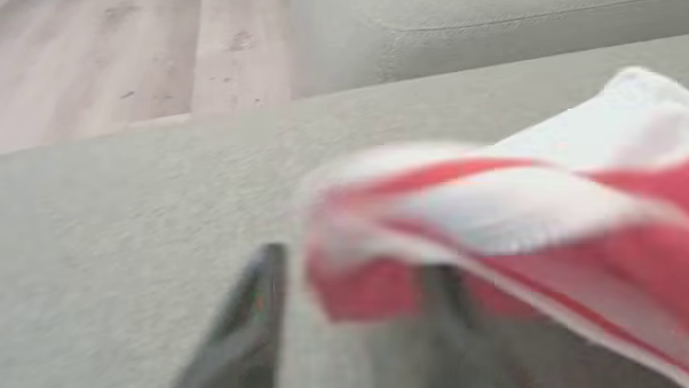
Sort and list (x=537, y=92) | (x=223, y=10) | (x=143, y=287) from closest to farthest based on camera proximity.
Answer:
(x=143, y=287)
(x=537, y=92)
(x=223, y=10)

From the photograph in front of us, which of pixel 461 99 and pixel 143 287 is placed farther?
pixel 461 99

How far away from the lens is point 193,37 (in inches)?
59.43

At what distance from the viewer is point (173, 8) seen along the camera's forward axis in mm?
1743

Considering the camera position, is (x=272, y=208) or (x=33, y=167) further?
(x=33, y=167)

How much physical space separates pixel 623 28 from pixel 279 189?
0.433 meters

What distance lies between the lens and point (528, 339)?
167 mm

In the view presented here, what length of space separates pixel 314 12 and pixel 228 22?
0.878m

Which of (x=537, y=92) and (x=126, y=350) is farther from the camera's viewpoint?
(x=537, y=92)

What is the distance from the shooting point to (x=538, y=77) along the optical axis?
1.060 feet

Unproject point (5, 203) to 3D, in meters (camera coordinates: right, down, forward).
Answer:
(-0.172, 0.005, 0.281)

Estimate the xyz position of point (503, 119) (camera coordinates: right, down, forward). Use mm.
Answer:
(79, -37, 278)

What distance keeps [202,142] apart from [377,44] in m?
0.286

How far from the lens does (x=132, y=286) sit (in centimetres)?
20.9

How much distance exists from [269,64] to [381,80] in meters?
0.832

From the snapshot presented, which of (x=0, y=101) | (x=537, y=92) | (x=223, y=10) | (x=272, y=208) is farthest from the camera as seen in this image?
(x=223, y=10)

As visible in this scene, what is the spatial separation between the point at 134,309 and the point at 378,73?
392 mm

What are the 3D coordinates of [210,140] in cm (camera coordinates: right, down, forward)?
(-7.3, -2.9, 30.4)

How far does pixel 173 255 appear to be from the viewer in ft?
0.723

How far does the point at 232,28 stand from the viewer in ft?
5.060

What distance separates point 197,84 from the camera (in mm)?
1275

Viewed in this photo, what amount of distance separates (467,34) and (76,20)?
1588 millimetres

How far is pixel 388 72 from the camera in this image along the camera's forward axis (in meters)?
0.534
